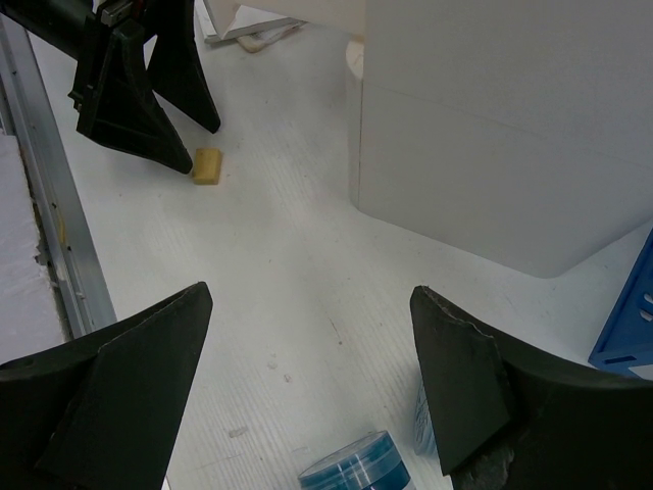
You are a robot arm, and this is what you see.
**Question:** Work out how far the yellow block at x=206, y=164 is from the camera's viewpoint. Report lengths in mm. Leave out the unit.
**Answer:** 363

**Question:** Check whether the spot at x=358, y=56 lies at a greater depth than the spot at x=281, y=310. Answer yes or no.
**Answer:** No

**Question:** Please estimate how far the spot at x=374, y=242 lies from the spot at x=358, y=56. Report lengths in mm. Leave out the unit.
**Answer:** 160

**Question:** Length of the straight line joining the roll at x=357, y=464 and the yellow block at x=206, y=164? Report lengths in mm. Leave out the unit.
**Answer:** 274

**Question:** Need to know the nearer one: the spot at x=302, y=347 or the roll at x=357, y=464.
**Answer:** roll at x=357, y=464

